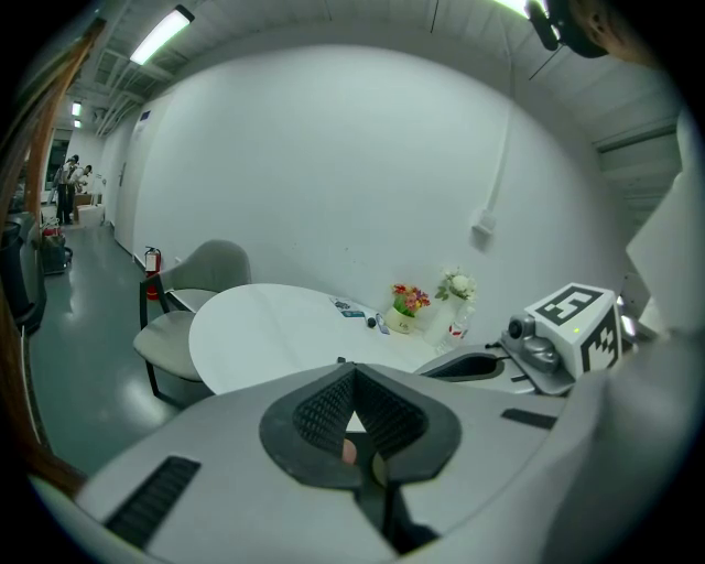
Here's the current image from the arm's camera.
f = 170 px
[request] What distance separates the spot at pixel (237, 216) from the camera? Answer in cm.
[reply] 78.5 cm.
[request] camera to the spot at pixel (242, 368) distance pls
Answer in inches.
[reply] Maybe 10.5 in.
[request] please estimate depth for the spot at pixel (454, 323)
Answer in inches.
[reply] It's roughly 22.7 in from the lens.
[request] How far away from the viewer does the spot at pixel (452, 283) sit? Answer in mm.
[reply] 621 mm or so.
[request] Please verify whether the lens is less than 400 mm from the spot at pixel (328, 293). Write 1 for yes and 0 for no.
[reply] 0
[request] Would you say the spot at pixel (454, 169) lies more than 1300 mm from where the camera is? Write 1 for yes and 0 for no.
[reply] 0
